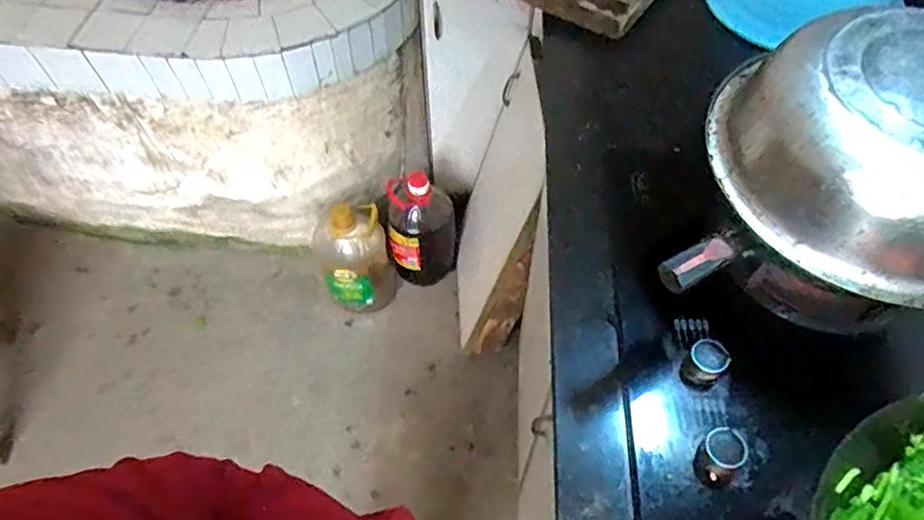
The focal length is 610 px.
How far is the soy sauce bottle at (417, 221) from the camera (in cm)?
154.9
